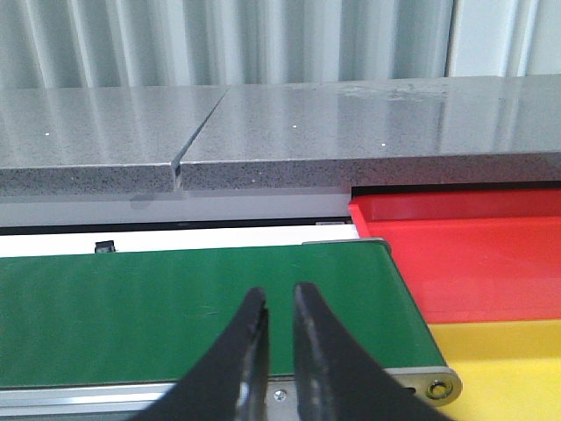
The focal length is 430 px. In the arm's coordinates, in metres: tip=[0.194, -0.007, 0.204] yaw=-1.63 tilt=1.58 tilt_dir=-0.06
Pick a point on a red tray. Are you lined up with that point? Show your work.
Red tray: at (476, 253)
Spot straight below the gripper: (286, 317)
Error right in the picture ≈ 0.196 m
Error up in the picture ≈ 0.326 m
Picture right, in the arm's axes = (cos(yaw), sin(yaw)) = (cos(-1.63), sin(-1.63)) = (-0.059, -0.998)
Picture up, in the arm's axes = (-sin(yaw), cos(yaw)) = (0.998, -0.059)
Move = error right · picture right + error up · picture up = 0.196 · (-0.059, -0.998) + 0.326 · (0.998, -0.059) = (0.314, -0.215) m
Target = tip + move = (0.194, -0.007) + (0.314, -0.215) = (0.508, -0.222) m
Length of the move = √(0.314² + (-0.215)²) = 0.381 m
Lined up (within 0.02 m)? 0.381 ≥ 0.02, so no
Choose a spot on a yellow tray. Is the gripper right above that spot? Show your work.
Yellow tray: at (507, 361)
Spot straight below the gripper: (286, 317)
Error right in the picture ≈ 0.152 m
Error up in the picture ≈ 0.169 m (as if seen from straight overhead; perspective puts the point's pixel below the landing spot)
Picture right, in the arm's axes = (cos(yaw), sin(yaw)) = (cos(-1.63), sin(-1.63)) = (-0.059, -0.998)
Picture up, in the arm's axes = (-sin(yaw), cos(yaw)) = (0.998, -0.059)
Move = error right · picture right + error up · picture up = 0.152 · (-0.059, -0.998) + 0.169 · (0.998, -0.059) = (0.160, -0.162) m
Target = tip + move = (0.194, -0.007) + (0.160, -0.162) = (0.354, -0.169) m
Length of the move = √(0.160² + (-0.162)²) = 0.228 m
Lined up (within 0.02 m)? 0.228 ≥ 0.02, so no
